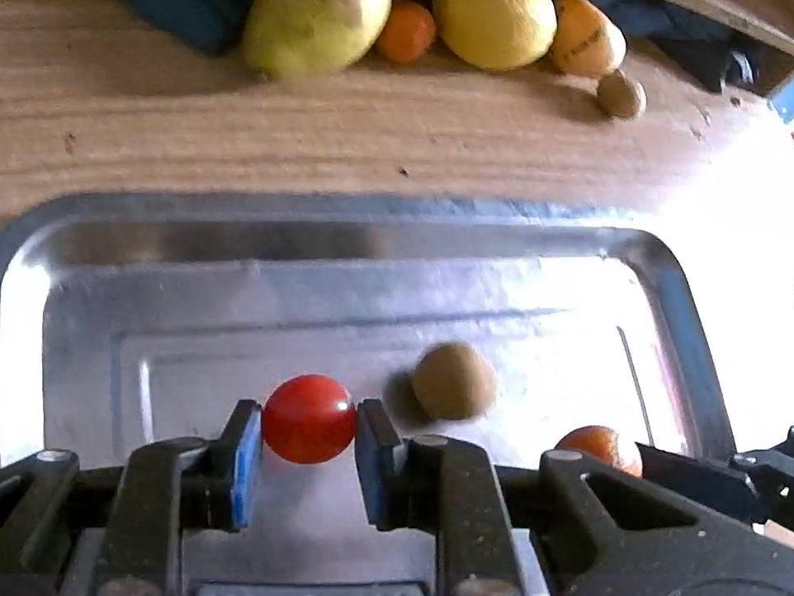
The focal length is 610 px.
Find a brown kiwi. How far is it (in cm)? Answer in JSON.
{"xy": [453, 383], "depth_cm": 18.7}
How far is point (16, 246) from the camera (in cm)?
17.2
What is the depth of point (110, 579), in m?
0.061
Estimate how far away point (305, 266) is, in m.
0.211
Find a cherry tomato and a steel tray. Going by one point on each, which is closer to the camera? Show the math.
Cherry tomato: pixel (308, 418), depth: about 14.4 cm
Steel tray: pixel (7, 273), depth: about 16.7 cm
Compare the depths: 14.4 < 16.7
Answer: cherry tomato
